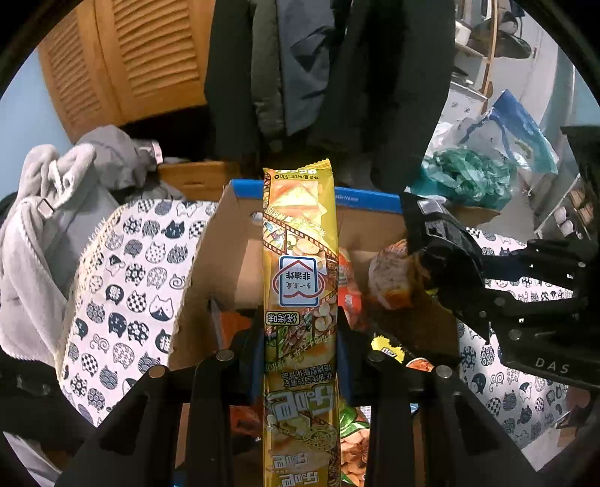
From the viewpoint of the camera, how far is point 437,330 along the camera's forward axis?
0.587 feet

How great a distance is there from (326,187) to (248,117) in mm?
436

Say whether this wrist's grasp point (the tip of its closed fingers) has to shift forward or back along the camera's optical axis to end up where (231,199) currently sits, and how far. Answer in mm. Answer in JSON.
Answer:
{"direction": "forward", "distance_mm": 116}

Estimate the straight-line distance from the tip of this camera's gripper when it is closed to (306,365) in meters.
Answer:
0.041

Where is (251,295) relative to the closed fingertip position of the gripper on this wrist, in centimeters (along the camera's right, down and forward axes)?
(-6.0, 2.0, 15.6)

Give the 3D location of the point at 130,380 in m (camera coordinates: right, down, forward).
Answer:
(-0.235, 0.179, 0.220)

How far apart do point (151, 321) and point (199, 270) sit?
0.553 ft

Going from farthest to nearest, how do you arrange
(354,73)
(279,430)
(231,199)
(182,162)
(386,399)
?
(182,162)
(354,73)
(231,199)
(279,430)
(386,399)

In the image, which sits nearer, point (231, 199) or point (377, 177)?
point (231, 199)

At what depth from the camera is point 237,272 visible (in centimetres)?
29.3

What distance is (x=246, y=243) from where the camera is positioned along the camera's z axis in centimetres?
31.7

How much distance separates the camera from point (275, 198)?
119mm

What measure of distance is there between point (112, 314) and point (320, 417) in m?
0.344

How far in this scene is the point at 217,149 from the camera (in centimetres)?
51.4

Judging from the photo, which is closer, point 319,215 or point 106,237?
point 319,215

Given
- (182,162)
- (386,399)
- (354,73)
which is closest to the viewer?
(386,399)

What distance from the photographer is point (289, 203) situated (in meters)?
0.118

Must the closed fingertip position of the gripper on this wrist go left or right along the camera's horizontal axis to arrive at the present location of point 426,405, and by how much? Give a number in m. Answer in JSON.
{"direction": "right", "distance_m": 0.045}

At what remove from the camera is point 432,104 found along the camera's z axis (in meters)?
0.317

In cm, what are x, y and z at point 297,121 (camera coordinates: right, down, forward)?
(-0.2, -30.0, 46.3)

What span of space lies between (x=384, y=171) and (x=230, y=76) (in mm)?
385

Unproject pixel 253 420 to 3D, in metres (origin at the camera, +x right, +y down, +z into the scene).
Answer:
(-0.036, 0.133, 0.145)

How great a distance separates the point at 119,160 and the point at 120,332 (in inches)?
19.28

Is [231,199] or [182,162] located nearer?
[231,199]

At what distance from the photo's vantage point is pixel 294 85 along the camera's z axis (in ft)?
1.269

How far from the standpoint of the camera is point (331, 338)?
0.096 meters

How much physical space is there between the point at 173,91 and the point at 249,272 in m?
0.555
